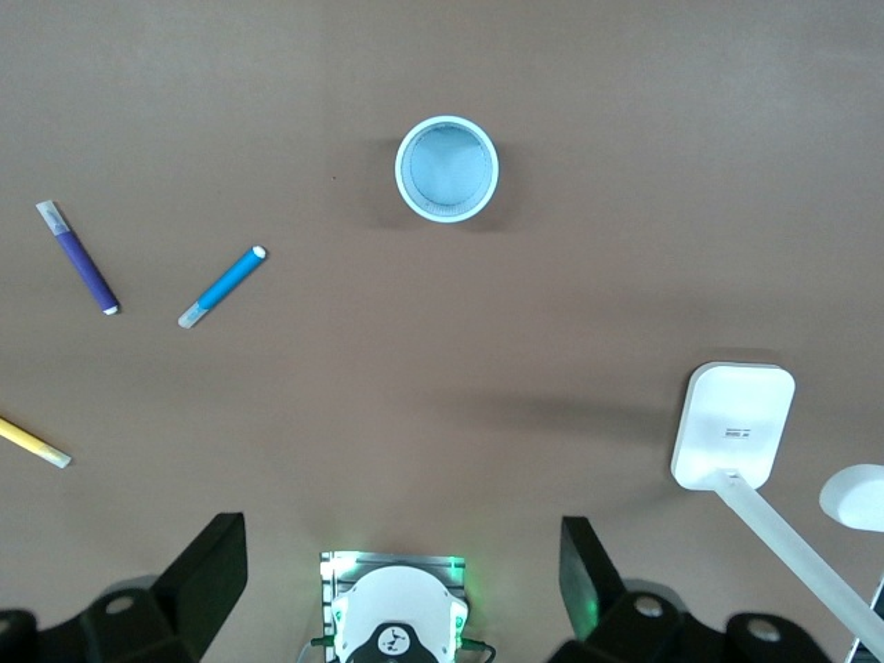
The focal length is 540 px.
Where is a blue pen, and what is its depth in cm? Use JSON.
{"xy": [90, 275], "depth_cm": 58.6}
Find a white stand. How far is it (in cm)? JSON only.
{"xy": [830, 587], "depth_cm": 46.9}
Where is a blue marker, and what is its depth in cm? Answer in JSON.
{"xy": [256, 254], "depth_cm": 58.0}
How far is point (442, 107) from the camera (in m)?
0.537
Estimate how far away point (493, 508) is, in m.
0.694
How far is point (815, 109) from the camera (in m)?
0.534
